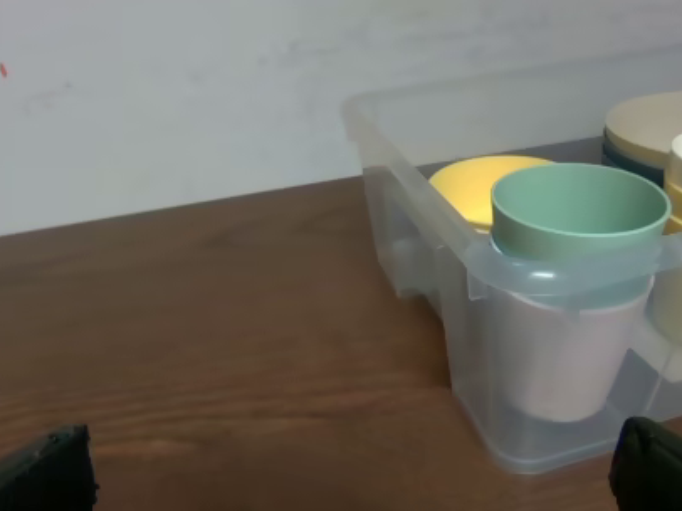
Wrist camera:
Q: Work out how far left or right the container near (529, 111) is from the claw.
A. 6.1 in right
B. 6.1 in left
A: A
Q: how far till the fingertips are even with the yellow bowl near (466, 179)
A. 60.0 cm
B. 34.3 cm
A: B
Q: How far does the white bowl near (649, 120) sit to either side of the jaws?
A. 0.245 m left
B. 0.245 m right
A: B
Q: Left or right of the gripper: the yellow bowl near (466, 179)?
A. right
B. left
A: A
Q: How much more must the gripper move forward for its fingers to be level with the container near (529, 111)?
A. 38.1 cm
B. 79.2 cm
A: A
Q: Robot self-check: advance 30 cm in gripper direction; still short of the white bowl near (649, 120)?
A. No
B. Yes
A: B
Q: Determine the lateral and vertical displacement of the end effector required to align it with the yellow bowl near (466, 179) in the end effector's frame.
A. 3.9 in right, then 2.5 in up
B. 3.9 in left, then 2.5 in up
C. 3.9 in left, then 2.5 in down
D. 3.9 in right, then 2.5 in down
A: D
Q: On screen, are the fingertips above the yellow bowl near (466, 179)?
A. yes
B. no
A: B
